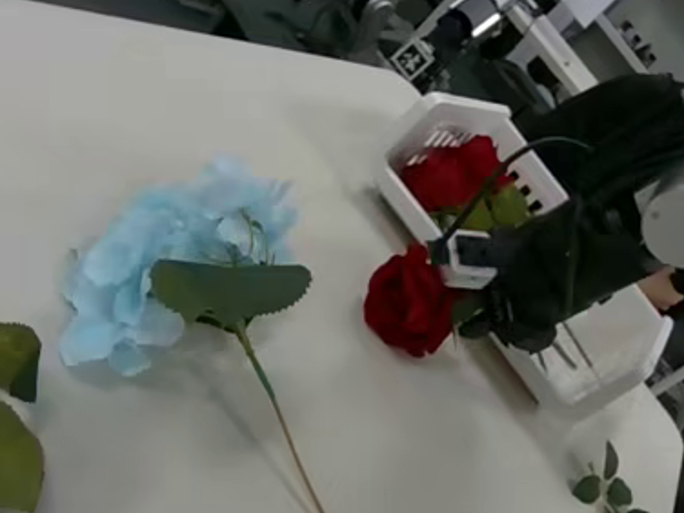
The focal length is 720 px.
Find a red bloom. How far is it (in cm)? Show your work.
Pixel: (410, 304)
Edge pixels: (382, 265), (438, 349)
Size in pixels = √((438 − 382)² + (349 − 265)²) = 101 px
Actual size ≈ 8.9 cm
Distance = focal length × actual size ÷ size in pixels = 720 × 8.9 ÷ 101 = 63.4 cm
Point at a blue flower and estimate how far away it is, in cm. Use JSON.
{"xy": [110, 291], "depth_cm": 38.2}
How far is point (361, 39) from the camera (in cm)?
218.6
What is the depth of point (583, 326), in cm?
95.0
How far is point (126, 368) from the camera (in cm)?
39.0
